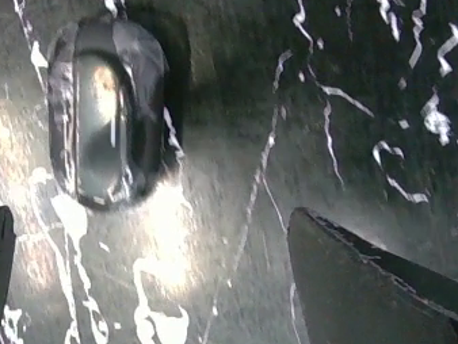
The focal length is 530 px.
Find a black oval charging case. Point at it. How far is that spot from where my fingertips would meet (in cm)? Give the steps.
Where the fingertips would meet: at (146, 217), depth ≈ 14.9 cm
Black oval charging case: at (107, 64), depth ≈ 16.2 cm
Ahead = object depth - fingertip depth = 16.2 - 14.9 = 1.3 cm
Right of the fingertips ≈ -1.2 cm
Down from the fingertips ≈ -4.5 cm
Straight-line distance = sqrt(ahead^2 + right^2 + down^2) = sqrt(1.3^2 + (-1.2)^2 + (-4.5)^2) = 4.8 cm
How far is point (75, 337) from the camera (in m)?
0.231
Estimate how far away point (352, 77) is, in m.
0.164
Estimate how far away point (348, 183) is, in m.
0.174
